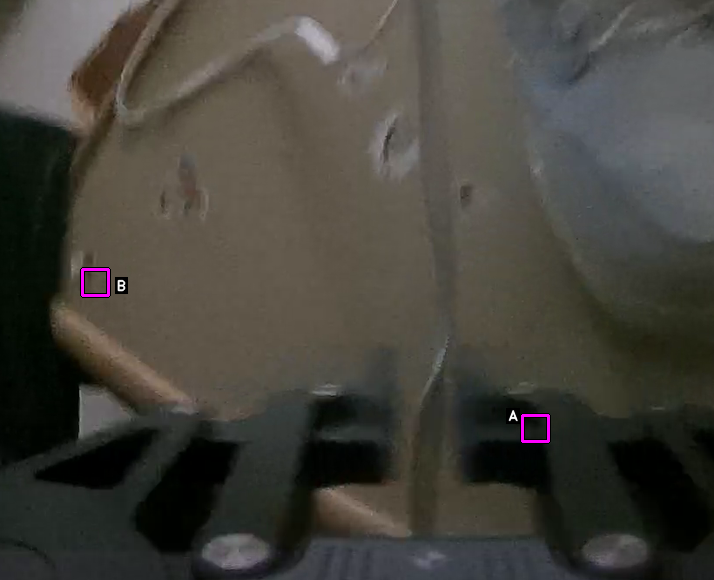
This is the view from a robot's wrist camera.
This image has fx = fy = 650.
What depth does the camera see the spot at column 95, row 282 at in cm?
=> About 27.1 cm
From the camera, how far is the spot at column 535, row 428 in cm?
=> About 8.5 cm
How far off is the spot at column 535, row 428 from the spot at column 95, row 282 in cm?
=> About 23.4 cm
